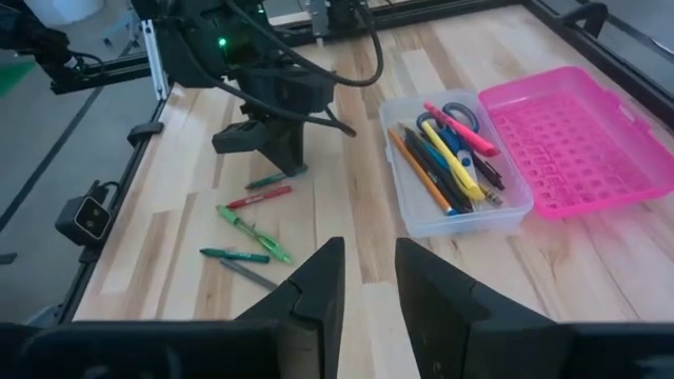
Operator: To tow the red pen located at (478, 142) over to the grey pen located at (256, 278), which way should the robot drag it, left or right?
(a) right (b) left
Robot: b
Operator: Which piece, left or right, would the grey pen located at (256, 278) land in if the picture were sliced top to bottom at a point between the red pen located at (478, 142) and the grey pen located at (256, 278)?
(a) left (b) right
Robot: a
Operator: If the robot collected items in top-down order as shown in the photo, which of the red pen located at (478, 142) or the grey pen located at (256, 278) would be collected later?
(a) the grey pen (b) the red pen
Robot: a
